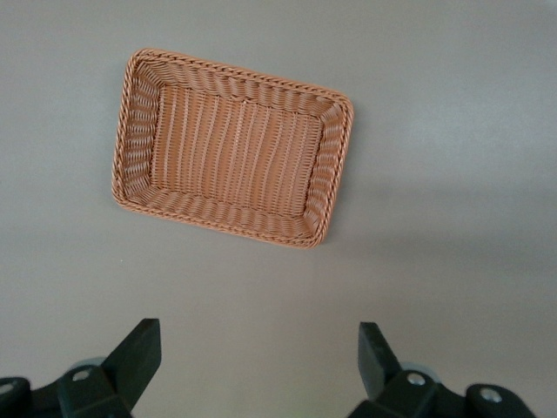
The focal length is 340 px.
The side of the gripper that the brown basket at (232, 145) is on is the left.
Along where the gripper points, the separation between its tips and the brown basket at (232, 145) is 41cm.
